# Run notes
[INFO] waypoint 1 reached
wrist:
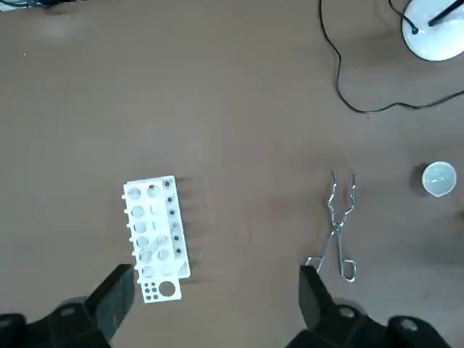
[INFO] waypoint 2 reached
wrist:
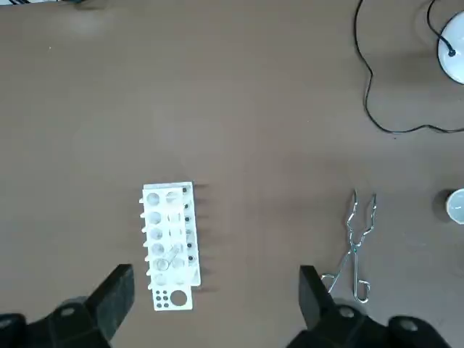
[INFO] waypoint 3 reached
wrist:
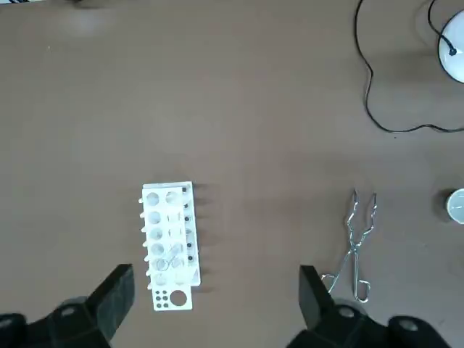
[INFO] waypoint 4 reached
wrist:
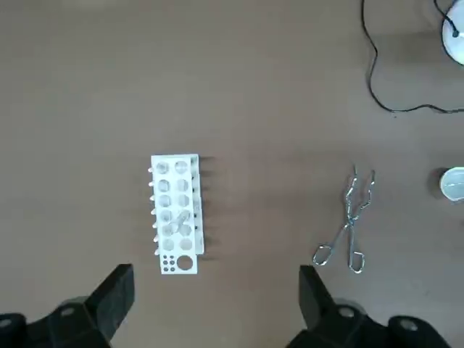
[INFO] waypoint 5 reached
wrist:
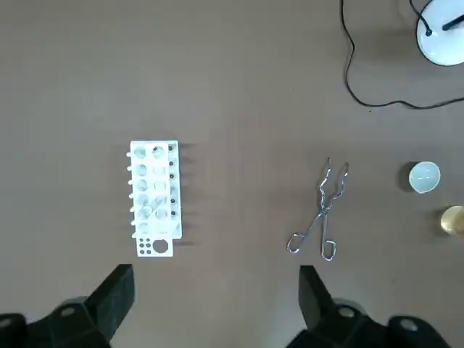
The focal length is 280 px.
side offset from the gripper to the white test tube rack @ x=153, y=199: 15 centimeters left
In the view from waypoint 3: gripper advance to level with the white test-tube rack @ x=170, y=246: 32 centimeters
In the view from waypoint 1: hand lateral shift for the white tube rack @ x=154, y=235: 14 centimeters left
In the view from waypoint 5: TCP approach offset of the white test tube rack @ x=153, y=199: 37 centimeters
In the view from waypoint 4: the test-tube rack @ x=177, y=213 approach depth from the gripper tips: 36 centimeters
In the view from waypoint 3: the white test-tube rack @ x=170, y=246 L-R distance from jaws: 11 centimeters left
